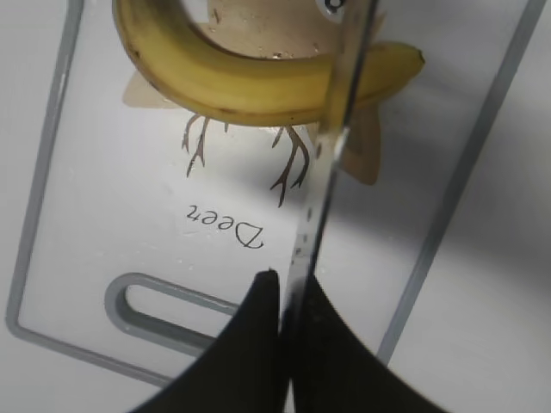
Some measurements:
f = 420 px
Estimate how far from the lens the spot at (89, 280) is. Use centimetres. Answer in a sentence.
It's roughly 25.6 cm from the lens.
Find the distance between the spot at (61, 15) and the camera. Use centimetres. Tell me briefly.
Depth: 22.6 cm.
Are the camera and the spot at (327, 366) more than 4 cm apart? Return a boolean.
true
